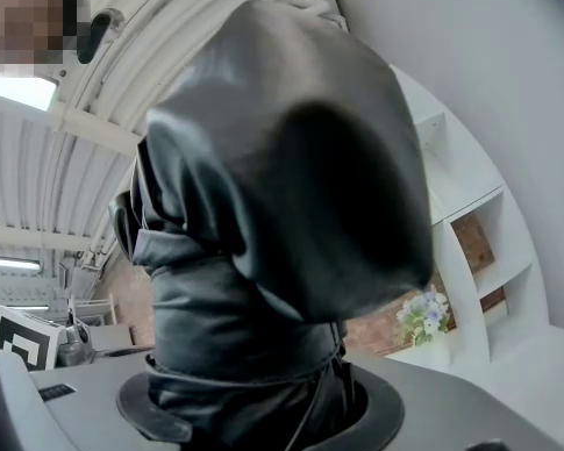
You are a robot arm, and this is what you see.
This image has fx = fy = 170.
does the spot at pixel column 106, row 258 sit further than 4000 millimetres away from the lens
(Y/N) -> N
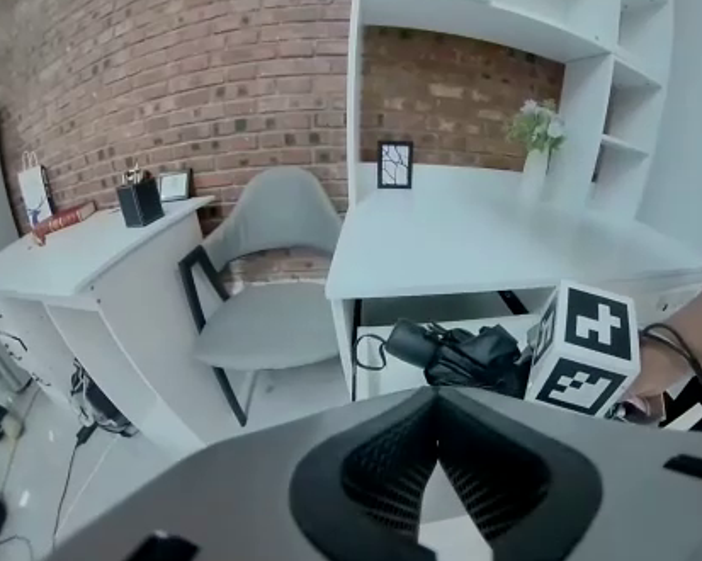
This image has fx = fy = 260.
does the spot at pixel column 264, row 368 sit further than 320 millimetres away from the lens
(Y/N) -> Y
